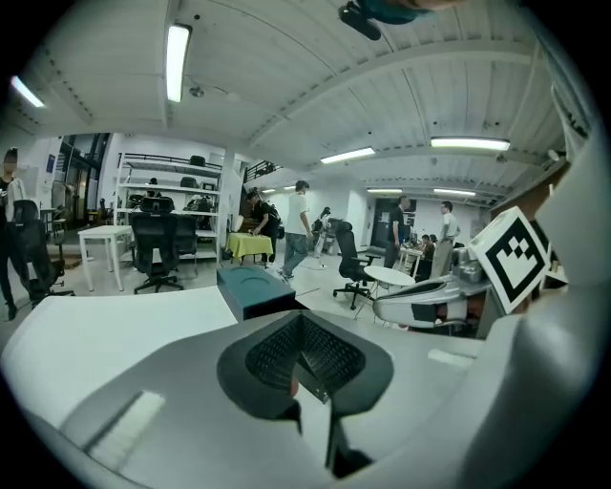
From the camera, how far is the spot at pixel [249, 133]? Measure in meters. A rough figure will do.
2.7
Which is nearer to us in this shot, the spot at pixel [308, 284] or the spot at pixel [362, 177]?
spot at pixel [308, 284]
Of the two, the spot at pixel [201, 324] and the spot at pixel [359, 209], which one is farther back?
spot at pixel [359, 209]
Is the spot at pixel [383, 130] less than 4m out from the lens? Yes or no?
Yes.
